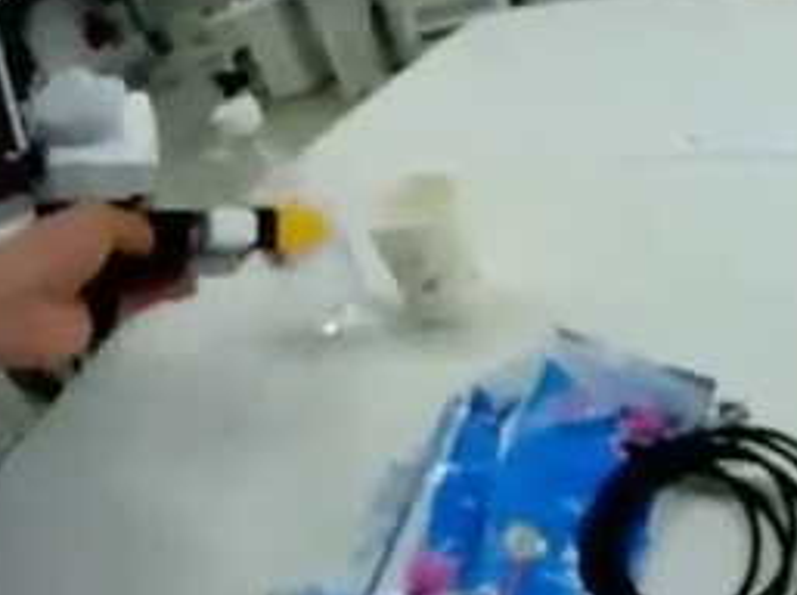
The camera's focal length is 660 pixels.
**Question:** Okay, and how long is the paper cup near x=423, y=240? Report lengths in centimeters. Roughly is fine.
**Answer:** 10

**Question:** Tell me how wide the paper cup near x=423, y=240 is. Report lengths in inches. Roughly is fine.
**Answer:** 2

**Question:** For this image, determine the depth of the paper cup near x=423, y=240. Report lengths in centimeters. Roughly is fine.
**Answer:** 39

